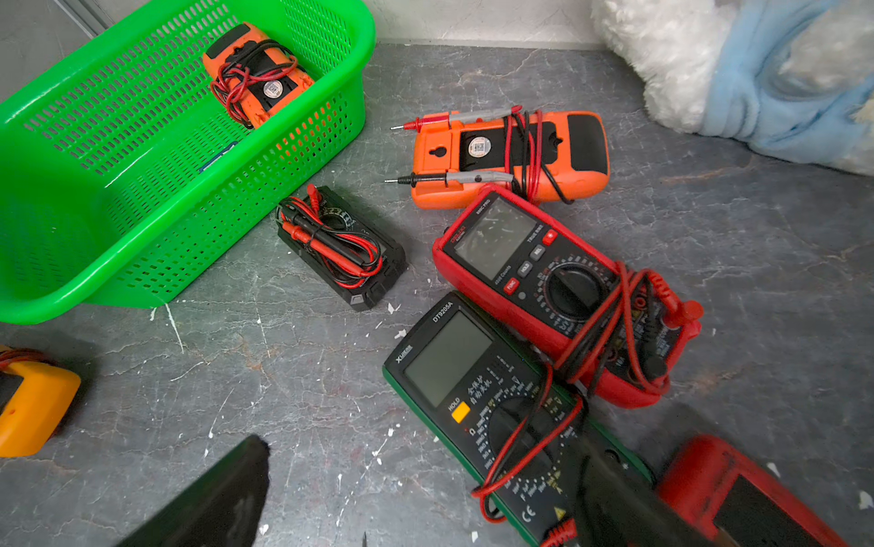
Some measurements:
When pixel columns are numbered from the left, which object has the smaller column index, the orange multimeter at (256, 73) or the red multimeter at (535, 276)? the orange multimeter
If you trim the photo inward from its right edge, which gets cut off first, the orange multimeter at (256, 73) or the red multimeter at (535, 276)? the red multimeter
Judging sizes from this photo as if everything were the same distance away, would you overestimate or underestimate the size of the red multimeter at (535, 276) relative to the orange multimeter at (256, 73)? overestimate
